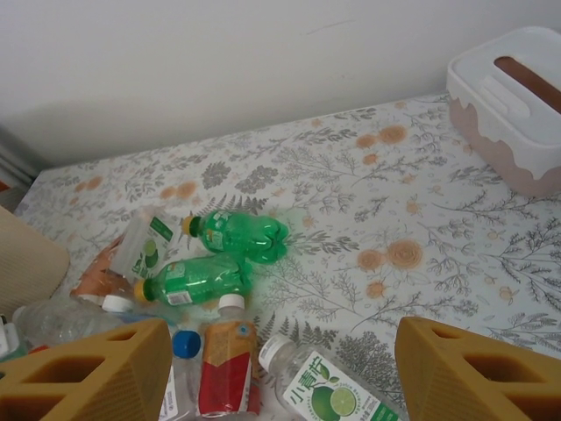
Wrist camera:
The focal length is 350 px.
Between the point at <443, 77> and the point at <445, 154>, how far is it, in cm? Return JSON. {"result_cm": 18.2}
In this picture, how far from the camera is the point at <443, 77>, in cm? Return JSON. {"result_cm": 56.8}
Could you estimate how far the point at <140, 216> is from the camera, in cm? Return JSON. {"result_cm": 52.5}
Is the point at <350, 233> at less than 87 cm from the camera? Return JSON. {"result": true}
